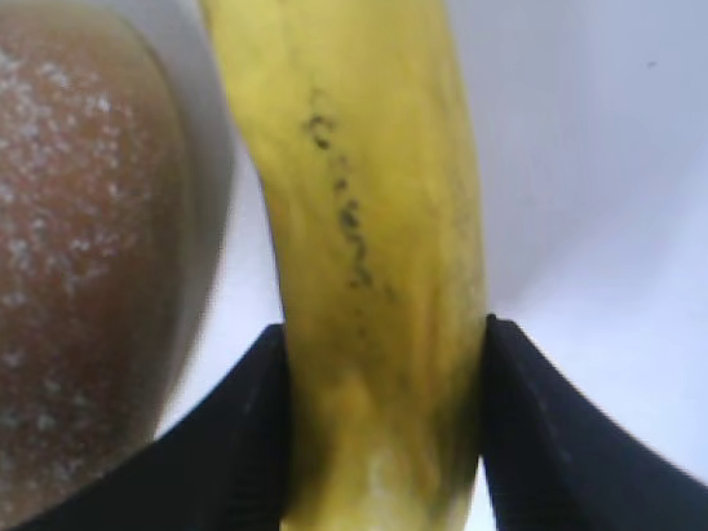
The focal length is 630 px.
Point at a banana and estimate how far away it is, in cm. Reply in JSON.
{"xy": [332, 36], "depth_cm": 8.6}
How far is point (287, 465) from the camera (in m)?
0.104
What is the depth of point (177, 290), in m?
0.114
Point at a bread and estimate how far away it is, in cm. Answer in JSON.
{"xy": [85, 198], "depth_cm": 9.8}
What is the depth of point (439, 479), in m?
0.101
